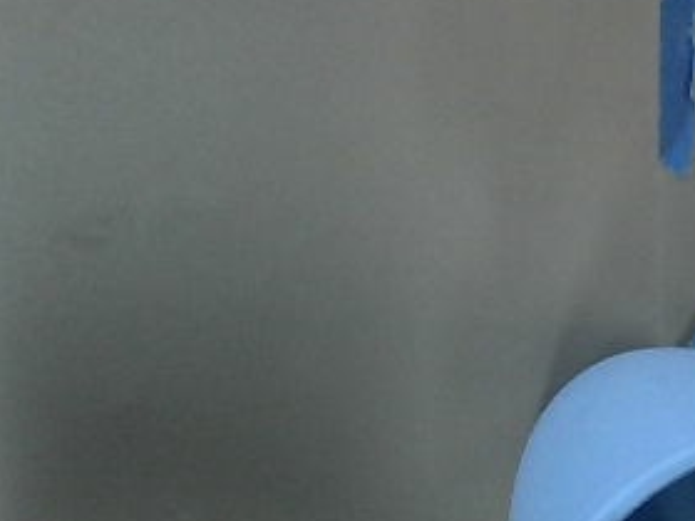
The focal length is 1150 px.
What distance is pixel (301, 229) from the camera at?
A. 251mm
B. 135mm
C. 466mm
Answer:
A.
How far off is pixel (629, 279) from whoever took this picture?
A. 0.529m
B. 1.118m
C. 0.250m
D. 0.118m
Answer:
C.
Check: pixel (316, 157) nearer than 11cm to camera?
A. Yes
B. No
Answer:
B.
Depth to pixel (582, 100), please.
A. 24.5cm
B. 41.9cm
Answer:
A.
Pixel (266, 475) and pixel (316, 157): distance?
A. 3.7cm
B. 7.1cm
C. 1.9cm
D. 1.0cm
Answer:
B.
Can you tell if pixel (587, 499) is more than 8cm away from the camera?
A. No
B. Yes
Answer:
B.
